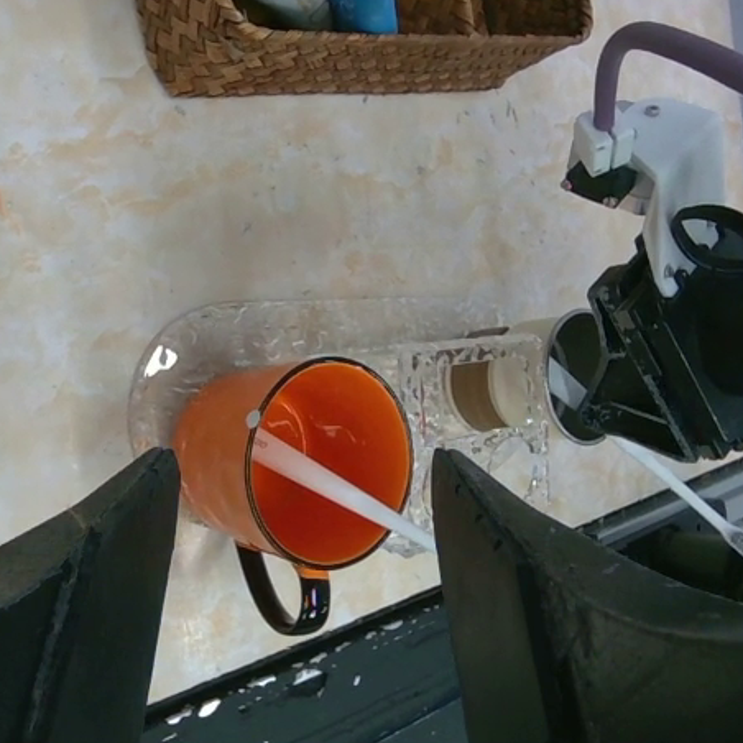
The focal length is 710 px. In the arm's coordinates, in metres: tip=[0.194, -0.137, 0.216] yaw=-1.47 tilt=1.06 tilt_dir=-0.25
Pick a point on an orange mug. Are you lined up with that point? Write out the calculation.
Orange mug: pixel (323, 401)
Where the gripper would land if it went straight down: (61, 451)
Gap right in the image ≈ 0.108 m
Gap up in the image ≈ 0.024 m
Image right, in the arm's axes = (cos(yaw), sin(yaw)) = (cos(-1.47), sin(-1.47)) = (0.101, -0.995)
Image up, in the arm's axes = (-sin(yaw), cos(yaw)) = (0.995, 0.101)
Move = gap right × image right + gap up × image up = 0.108 × (0.101, -0.995) + 0.024 × (0.995, 0.101) = (0.035, -0.105) m
New position = tip + move = (0.194, -0.137) + (0.035, -0.105) = (0.229, -0.242) m
Distance to move = √(0.035² + (-0.105)²) = 0.111 m
Lined up (within 0.02 m)? 0.111 ≥ 0.02, so no
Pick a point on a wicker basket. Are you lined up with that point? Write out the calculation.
Wicker basket: pixel (221, 59)
Where the gripper would land if it went straight down: (61, 451)
Gap right in the image ≈ 0.051 m
Gap up in the image ≈ 0.179 m
Image right, in the arm's axes = (cos(yaw), sin(yaw)) = (cos(-1.47), sin(-1.47)) = (0.101, -0.995)
Image up, in the arm's axes = (-sin(yaw), cos(yaw)) = (0.995, 0.101)
Move = gap right × image right + gap up × image up = 0.051 × (0.101, -0.995) + 0.179 × (0.995, 0.101) = (0.183, -0.033) m
New position = tip + move = (0.194, -0.137) + (0.183, -0.033) = (0.377, -0.170) m
Distance to move = √(0.183² + (-0.033)²) = 0.186 m
Lined up (within 0.02 m)? 0.186 ≥ 0.02, so no
